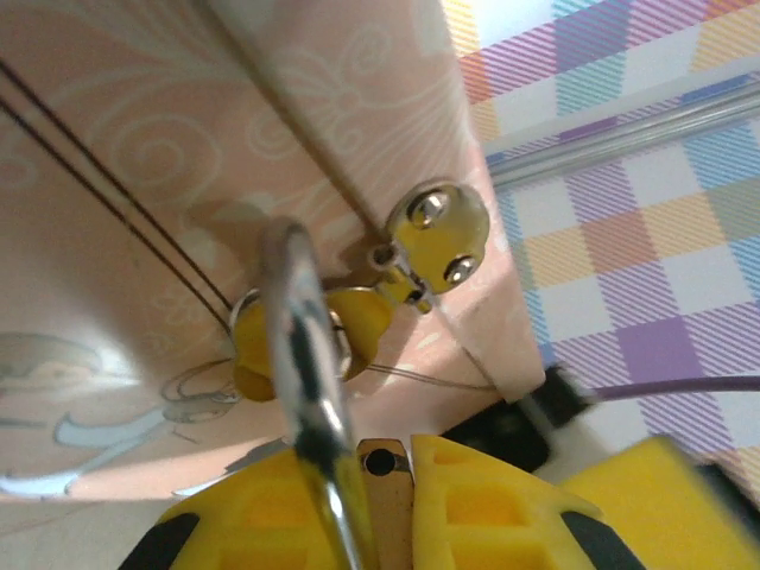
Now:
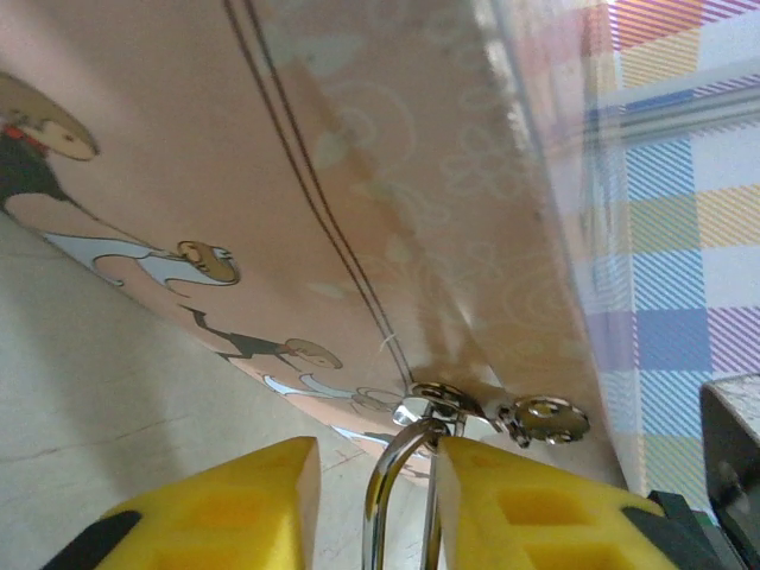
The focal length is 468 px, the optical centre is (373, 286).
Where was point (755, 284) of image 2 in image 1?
[585, 314]
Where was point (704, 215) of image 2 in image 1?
[534, 258]
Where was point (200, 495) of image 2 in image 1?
on the gripper
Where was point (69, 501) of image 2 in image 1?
out of view
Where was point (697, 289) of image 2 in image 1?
[540, 326]
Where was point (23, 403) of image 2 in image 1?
out of view
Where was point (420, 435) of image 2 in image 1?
moved
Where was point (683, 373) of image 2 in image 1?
hidden
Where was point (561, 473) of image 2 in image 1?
on the gripper
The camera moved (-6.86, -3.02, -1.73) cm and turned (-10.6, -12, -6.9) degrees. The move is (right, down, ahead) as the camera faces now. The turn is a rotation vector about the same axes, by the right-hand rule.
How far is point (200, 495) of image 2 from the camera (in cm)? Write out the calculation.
Match in image 1: it moves with the camera, so can't triangulate
Estimated depth ≈ 6.9 cm
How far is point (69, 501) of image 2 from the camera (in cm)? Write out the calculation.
Match in image 1: out of view, so can't triangulate
Estimated depth ≈ 8.4 cm
